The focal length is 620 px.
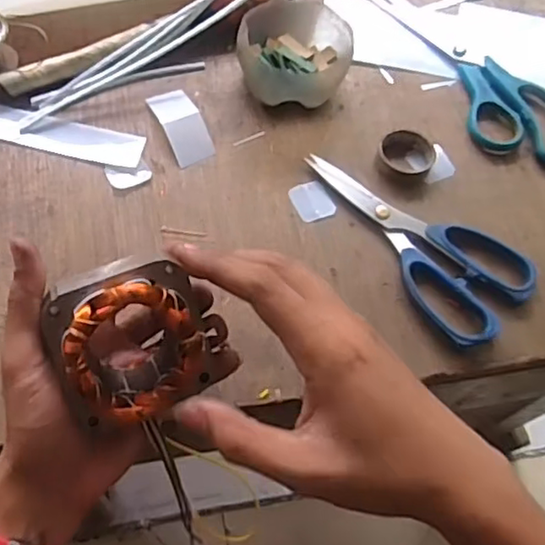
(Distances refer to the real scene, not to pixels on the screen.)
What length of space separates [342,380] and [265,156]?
25.3 cm

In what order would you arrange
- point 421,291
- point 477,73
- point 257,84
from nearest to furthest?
point 421,291, point 257,84, point 477,73

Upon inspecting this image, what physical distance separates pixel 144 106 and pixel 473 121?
0.28 metres

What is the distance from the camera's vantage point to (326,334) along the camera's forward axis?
0.29m

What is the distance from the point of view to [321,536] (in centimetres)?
81.6

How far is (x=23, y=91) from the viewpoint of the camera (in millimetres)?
487

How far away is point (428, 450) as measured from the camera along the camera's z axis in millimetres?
302

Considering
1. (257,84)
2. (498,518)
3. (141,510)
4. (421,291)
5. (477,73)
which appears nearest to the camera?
(498,518)

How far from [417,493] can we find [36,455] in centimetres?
18.5

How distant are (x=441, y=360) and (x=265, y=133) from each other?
216 mm

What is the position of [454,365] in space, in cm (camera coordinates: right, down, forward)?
(11.6, 5.8, 44.6)

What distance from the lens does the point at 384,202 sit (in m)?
0.49

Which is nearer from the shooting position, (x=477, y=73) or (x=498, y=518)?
(x=498, y=518)

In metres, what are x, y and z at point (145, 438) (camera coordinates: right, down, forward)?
(-0.075, 0.094, 0.364)

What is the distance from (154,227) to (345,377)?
22.2 centimetres

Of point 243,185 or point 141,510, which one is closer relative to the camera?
point 243,185

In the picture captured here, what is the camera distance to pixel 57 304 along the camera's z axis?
12.22 inches

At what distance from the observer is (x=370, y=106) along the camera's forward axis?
53.5cm

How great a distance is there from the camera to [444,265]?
469mm

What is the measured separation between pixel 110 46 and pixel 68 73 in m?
0.04

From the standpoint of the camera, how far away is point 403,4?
0.59m

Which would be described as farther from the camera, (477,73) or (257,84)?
(477,73)

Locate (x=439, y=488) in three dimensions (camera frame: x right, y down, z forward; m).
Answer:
(0.070, 0.092, 0.300)
